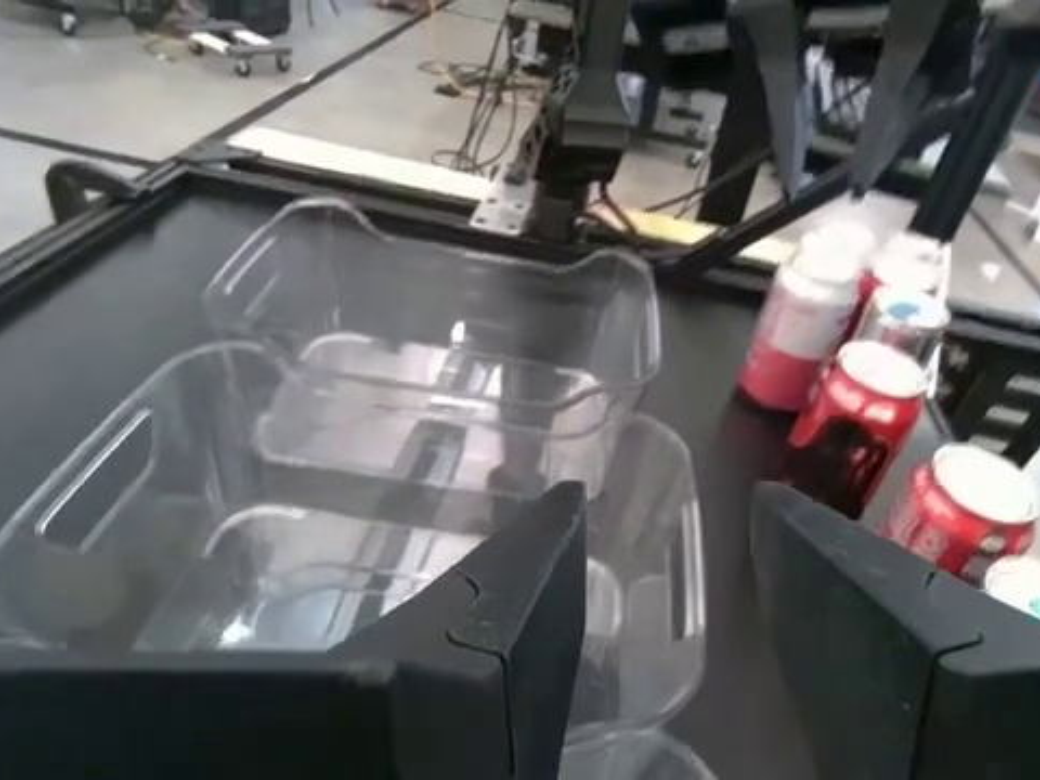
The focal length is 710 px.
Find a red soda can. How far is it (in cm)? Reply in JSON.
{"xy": [813, 300], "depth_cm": 51.5}
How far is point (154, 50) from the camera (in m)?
3.613
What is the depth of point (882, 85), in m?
0.256
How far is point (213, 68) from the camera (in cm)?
353.9
